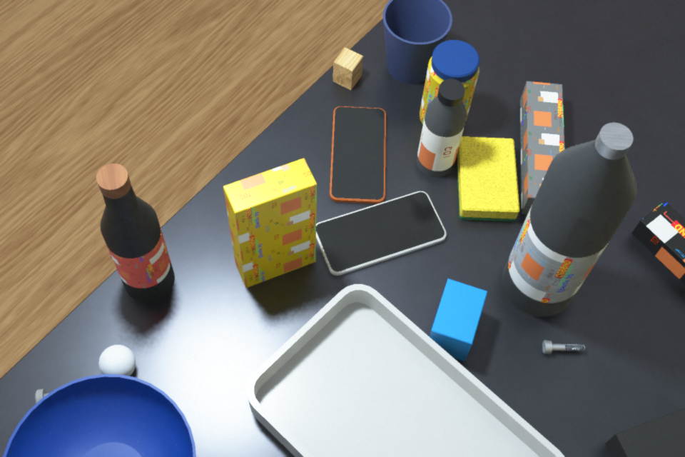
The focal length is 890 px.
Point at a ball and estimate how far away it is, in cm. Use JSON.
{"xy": [117, 360], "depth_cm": 96.8}
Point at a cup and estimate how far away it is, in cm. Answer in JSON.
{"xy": [414, 28], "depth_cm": 120.8}
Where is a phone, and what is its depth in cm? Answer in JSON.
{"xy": [379, 233], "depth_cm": 109.0}
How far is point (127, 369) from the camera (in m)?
0.974
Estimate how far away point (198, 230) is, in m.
1.093
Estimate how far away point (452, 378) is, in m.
1.004
